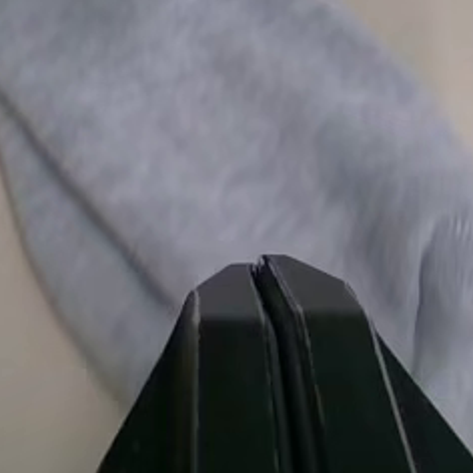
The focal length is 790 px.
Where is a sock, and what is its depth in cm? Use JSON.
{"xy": [195, 119], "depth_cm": 16.5}
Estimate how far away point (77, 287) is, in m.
0.144
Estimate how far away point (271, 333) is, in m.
0.073
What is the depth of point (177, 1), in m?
0.187
